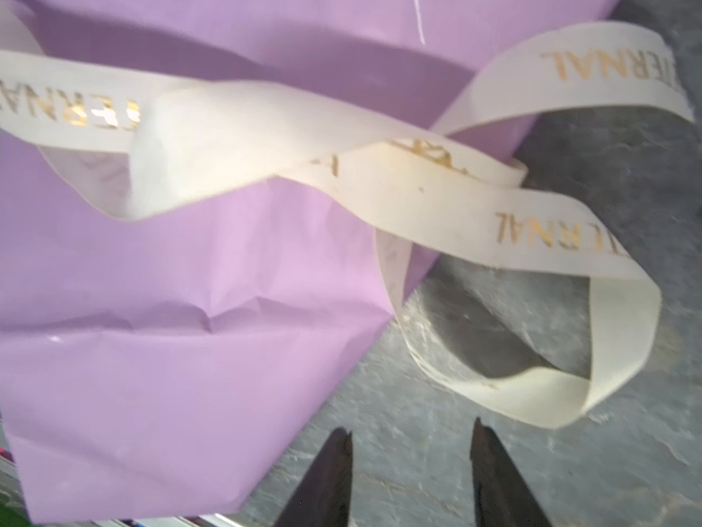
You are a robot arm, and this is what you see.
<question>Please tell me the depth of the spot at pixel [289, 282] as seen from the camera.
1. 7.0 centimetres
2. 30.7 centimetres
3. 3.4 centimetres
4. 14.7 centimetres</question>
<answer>4. 14.7 centimetres</answer>
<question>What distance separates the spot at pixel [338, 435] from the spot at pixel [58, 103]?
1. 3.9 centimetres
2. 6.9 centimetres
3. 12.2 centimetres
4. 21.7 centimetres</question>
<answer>3. 12.2 centimetres</answer>
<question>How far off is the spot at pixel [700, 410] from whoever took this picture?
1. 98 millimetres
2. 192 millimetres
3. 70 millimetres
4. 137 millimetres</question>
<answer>4. 137 millimetres</answer>
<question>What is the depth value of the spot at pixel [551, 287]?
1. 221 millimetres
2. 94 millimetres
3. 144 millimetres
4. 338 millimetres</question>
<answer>3. 144 millimetres</answer>
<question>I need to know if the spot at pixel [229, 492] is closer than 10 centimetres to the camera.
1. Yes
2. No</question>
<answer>2. No</answer>
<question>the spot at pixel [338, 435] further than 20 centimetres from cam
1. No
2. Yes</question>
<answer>1. No</answer>
